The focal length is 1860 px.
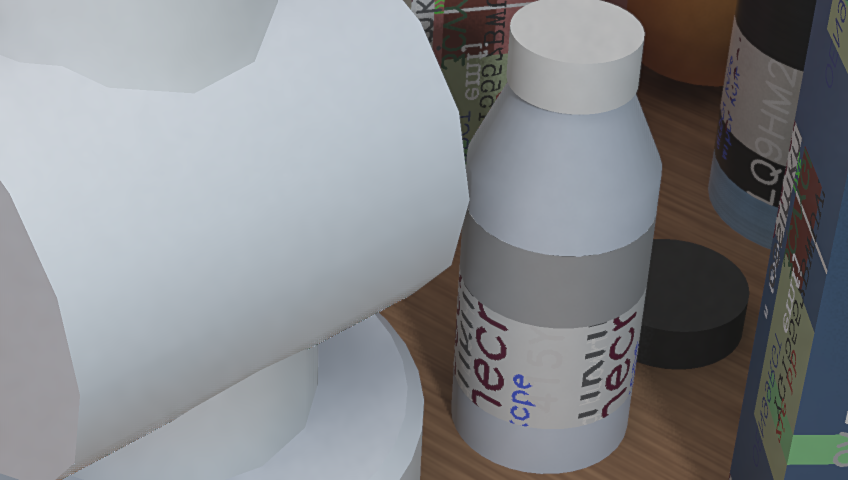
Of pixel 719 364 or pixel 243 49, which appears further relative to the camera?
pixel 719 364

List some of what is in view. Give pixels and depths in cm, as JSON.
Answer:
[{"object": "cap", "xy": [691, 306], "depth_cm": 50.0}]

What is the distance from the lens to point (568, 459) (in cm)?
46.3

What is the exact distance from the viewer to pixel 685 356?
0.496 meters

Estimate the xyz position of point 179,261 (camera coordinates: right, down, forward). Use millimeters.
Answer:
(-46, 4, 353)

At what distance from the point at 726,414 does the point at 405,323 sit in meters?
0.091

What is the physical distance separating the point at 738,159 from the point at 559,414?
124mm

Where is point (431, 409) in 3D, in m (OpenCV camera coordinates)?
(0.002, 0.044, 0.483)

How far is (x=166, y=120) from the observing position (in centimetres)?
35.4

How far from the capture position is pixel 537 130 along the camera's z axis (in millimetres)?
416

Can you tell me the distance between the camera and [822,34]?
0.380m

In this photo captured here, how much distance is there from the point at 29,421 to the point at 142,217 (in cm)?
5.2

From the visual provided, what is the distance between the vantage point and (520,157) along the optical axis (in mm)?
419

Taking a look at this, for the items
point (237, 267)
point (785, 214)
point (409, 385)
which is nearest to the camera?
point (237, 267)

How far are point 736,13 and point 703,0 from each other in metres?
0.044

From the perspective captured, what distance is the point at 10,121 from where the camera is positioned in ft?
1.124

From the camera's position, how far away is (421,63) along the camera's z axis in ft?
1.274

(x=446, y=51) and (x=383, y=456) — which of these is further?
(x=446, y=51)
